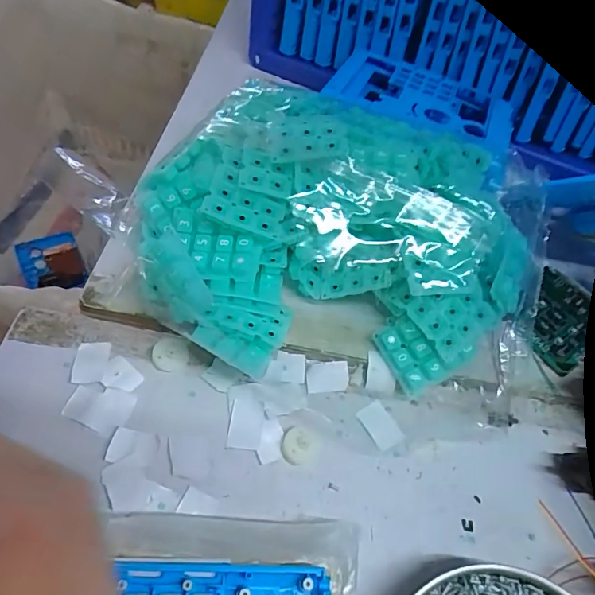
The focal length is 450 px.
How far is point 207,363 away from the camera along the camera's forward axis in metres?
0.306

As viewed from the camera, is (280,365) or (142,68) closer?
(280,365)

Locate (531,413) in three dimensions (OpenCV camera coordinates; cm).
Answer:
(16.5, 8.2, 32.0)

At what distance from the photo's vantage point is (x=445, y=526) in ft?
0.888

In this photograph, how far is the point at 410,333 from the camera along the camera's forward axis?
0.307m

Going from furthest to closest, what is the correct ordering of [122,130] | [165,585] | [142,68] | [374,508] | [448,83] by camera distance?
[122,130]
[142,68]
[448,83]
[374,508]
[165,585]

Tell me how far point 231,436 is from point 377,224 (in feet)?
0.534

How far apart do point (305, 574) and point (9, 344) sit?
0.748ft

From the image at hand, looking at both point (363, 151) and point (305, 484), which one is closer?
point (305, 484)

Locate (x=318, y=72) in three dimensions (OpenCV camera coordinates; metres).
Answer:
(0.023, -0.248, 0.502)

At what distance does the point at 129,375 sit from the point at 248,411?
0.262 ft

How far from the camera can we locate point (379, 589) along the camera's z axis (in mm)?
247

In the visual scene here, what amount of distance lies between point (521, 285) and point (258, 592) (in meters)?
0.251

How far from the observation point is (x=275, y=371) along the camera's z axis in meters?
0.306

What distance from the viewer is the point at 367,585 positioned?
0.246 m

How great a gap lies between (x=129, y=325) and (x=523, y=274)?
0.275 meters

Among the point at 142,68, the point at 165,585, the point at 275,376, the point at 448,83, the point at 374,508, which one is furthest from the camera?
the point at 142,68

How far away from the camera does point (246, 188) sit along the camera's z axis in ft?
0.962

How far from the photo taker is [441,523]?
0.890 ft

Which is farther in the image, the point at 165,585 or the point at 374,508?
the point at 374,508

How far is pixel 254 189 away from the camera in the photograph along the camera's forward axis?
295mm

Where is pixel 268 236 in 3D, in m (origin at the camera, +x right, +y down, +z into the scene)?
(-0.019, -0.039, 0.292)

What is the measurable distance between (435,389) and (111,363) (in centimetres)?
21.8
